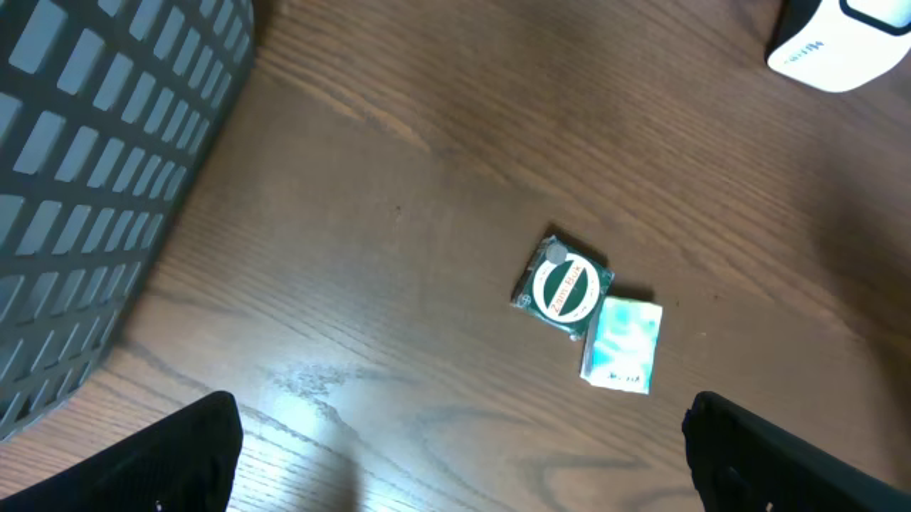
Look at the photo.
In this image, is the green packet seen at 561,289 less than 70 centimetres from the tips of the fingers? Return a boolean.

True

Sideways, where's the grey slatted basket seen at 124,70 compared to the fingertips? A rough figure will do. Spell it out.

Fifteen centimetres to the left.

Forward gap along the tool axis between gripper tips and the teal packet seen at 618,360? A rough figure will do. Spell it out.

Twenty-three centimetres.

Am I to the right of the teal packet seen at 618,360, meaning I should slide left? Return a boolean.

False

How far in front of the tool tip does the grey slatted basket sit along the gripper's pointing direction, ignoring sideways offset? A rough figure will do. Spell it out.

Sixteen centimetres.

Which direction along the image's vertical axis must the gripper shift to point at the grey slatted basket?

Up.

